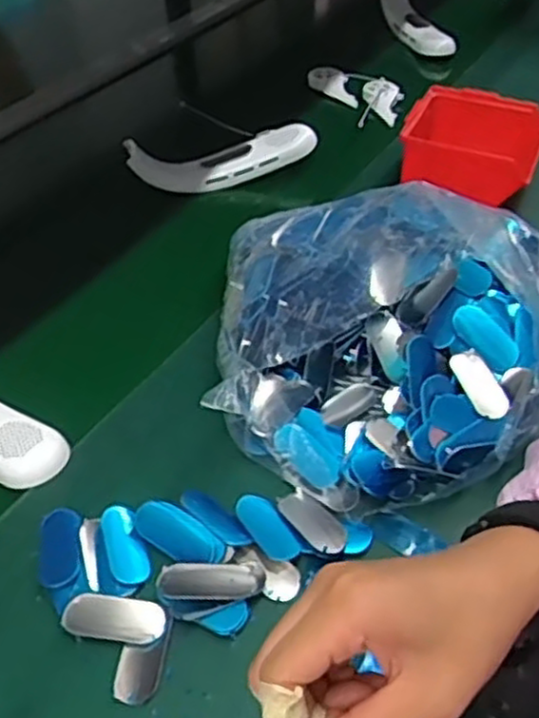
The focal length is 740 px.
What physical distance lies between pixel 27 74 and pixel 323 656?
1842mm

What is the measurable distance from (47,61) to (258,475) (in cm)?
156.6

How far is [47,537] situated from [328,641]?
10.70 inches

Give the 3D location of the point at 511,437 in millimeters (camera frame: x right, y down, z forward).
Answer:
(163, 53, 489)

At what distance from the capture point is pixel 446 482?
0.48 metres

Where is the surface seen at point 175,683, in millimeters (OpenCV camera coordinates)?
(-53, 182, 413)

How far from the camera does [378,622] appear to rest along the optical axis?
26.4 centimetres

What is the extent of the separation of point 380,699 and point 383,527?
0.21 metres

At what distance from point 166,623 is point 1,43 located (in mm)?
1639

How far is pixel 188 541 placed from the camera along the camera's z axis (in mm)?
468

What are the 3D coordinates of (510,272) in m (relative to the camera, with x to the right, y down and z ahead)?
(0.184, -0.065, 0.556)

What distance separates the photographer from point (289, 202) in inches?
32.90

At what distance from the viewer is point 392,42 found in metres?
1.09

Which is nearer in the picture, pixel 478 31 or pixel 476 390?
pixel 476 390

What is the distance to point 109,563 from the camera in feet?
1.50

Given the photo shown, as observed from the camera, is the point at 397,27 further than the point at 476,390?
Yes

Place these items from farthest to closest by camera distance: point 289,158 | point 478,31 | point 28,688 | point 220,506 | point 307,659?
point 478,31 → point 289,158 → point 220,506 → point 28,688 → point 307,659

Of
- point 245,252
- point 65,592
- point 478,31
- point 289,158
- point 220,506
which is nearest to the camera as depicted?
point 65,592

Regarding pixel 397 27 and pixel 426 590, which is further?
pixel 397 27

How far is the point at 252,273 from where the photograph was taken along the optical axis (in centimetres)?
56.6

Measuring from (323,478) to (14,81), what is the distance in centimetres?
167.0

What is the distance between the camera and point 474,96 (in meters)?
0.77

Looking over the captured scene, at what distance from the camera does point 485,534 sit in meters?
0.33
